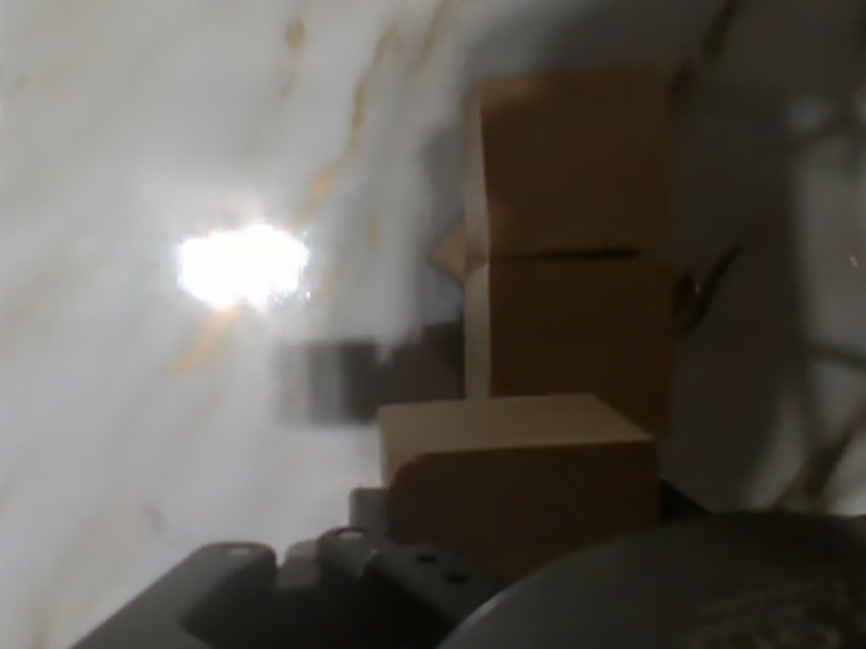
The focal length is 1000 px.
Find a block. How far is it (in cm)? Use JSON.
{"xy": [568, 189], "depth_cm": 27.3}
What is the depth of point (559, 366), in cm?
27.5
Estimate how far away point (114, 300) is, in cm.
36.9
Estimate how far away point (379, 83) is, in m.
0.366
